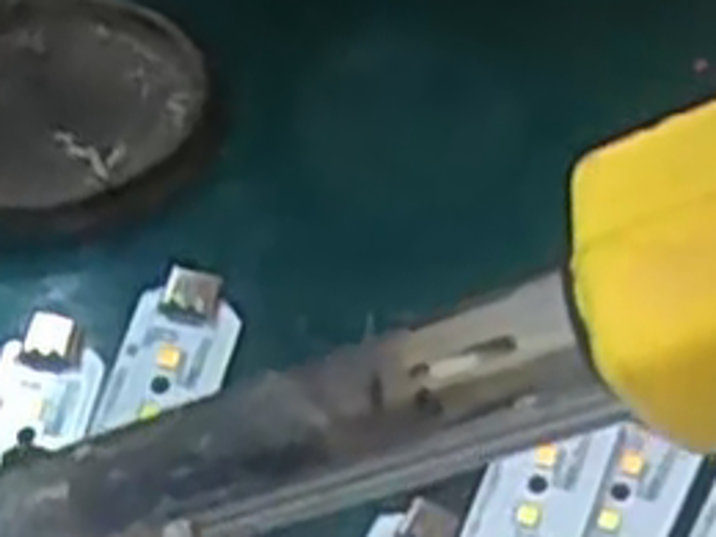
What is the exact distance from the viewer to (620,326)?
168 millimetres

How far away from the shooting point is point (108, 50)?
0.387m

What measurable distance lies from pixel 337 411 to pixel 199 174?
0.585 feet

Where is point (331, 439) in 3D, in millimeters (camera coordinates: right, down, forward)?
(-3, 19, 196)

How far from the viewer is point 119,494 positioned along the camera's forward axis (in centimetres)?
20.7

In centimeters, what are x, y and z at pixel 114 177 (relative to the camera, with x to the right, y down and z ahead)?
(-5.1, -1.9, 36.4)

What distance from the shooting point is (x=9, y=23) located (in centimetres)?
38.9

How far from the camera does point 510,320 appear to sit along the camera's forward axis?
186 mm

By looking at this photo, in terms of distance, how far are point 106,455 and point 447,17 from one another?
0.241 m

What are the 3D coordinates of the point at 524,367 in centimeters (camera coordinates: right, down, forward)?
(1.8, 1.0, 18.5)

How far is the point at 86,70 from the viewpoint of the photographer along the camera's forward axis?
0.384m

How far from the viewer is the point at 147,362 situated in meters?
0.278

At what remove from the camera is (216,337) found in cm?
28.0

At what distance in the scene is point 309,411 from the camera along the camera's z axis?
0.196 metres
